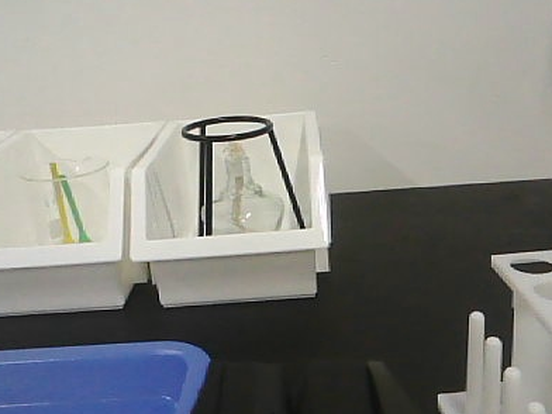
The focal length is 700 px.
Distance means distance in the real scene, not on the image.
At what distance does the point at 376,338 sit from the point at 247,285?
4.68 inches

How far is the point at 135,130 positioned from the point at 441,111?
33.7 centimetres

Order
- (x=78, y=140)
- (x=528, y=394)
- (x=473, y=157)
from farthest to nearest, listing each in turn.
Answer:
(x=473, y=157) > (x=78, y=140) > (x=528, y=394)

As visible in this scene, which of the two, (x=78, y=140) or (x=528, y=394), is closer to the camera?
(x=528, y=394)

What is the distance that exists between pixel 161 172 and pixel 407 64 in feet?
1.035

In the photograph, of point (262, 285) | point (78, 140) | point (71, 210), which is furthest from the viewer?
point (78, 140)

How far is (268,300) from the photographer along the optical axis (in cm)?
56.9

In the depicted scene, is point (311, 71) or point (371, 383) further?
point (311, 71)

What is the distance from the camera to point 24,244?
69.0 cm

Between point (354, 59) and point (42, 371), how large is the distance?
0.479 m

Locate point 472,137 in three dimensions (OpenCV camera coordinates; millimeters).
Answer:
(225, -79, 794)

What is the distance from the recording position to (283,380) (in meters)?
0.104

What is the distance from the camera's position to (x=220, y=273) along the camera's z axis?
0.556m

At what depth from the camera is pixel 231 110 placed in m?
0.796

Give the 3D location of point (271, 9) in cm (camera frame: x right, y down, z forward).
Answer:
(-0.5, -21.2, 75.7)

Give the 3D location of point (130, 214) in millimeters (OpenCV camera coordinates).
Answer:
(-116, 7, 560)

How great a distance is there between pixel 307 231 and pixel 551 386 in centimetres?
24.4

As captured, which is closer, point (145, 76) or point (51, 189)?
point (51, 189)

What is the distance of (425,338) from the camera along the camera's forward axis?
494 millimetres

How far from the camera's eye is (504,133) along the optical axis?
0.792 meters

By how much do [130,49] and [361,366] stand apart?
0.719 m

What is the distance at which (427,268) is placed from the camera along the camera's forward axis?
0.604 meters

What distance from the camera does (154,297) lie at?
0.592 meters
